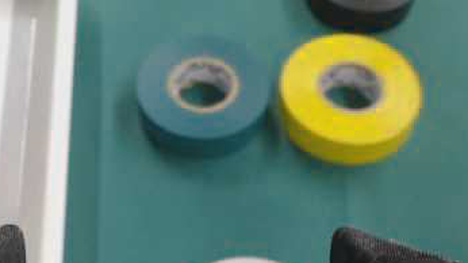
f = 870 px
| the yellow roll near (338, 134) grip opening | 7 cm |
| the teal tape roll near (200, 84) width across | 7 cm |
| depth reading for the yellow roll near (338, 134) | 45 cm |
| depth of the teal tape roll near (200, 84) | 48 cm |
